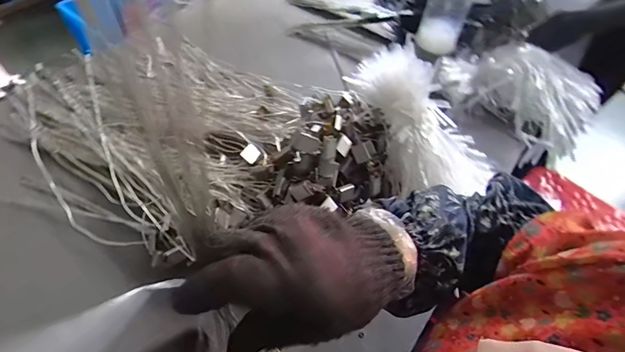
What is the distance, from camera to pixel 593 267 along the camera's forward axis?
0.232 m

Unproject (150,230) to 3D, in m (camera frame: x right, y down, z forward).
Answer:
(-0.286, 0.096, 0.652)

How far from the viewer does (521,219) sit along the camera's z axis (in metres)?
0.330

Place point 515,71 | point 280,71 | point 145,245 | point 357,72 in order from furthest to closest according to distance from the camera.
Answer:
point 280,71
point 515,71
point 357,72
point 145,245

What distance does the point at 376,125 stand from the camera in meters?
0.695

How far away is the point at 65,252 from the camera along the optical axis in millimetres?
650

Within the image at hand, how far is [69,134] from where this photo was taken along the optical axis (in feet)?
2.517

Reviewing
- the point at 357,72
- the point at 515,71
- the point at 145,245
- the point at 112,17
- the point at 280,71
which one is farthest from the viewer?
the point at 112,17

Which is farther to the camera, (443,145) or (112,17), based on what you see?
(112,17)

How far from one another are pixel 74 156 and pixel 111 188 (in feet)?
0.400

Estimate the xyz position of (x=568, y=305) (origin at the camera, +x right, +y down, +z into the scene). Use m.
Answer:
(0.165, 0.083, 0.239)

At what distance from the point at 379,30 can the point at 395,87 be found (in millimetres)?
437

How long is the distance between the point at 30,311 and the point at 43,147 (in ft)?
1.072

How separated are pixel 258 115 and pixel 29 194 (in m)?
0.458

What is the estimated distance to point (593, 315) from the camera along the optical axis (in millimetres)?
222

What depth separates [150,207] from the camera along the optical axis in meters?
0.660

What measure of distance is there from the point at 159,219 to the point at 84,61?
0.515 meters

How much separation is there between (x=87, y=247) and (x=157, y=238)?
13.0cm

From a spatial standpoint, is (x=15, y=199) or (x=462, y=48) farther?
(x=462, y=48)

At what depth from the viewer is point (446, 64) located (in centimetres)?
83.1

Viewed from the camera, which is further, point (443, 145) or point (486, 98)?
point (486, 98)

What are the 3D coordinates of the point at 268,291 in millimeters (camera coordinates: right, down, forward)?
(-25, 65, 209)

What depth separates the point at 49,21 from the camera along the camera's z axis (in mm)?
2189
